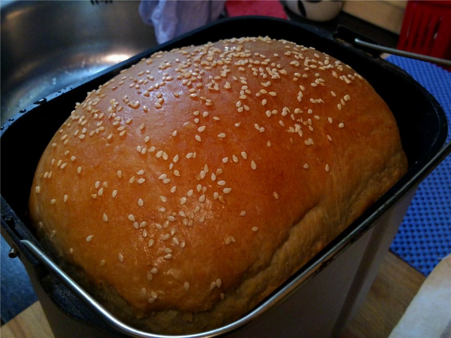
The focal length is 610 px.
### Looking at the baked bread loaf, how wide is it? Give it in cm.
12.9 centimeters

